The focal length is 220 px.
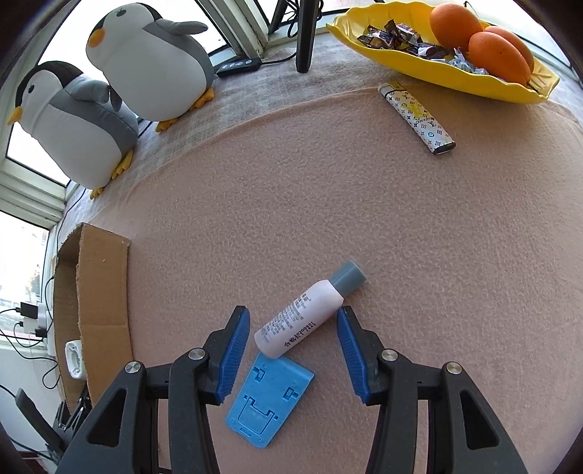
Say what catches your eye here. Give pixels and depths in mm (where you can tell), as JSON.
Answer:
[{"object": "yellow dish", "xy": [470, 82]}, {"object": "flat blue plastic stand", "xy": [270, 405], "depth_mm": 121}, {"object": "small white bottle", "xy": [302, 317], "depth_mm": 116}, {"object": "patterned white bar", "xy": [417, 119], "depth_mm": 126}, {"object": "tripod leg", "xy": [305, 37]}]

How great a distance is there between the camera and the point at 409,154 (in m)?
0.134

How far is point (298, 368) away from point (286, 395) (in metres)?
0.020

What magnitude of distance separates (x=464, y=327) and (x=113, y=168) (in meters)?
0.465

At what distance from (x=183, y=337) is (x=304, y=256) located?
0.119 m

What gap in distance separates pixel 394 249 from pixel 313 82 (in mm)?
184

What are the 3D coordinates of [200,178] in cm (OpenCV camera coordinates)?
(-8.6, -7.0, 19.1)

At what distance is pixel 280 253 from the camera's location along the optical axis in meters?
0.148

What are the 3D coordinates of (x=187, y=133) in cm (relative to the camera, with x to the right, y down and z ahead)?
(-12.7, -14.5, 22.4)

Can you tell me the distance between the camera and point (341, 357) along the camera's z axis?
0.121 meters

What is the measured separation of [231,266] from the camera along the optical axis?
0.519ft

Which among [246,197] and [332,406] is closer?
[332,406]

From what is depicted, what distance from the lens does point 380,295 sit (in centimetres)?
12.3

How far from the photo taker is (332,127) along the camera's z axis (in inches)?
6.23

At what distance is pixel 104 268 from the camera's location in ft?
0.552

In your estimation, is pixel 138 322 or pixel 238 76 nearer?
pixel 138 322

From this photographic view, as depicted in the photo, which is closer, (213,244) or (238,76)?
(213,244)

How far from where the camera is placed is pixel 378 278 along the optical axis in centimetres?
12.5
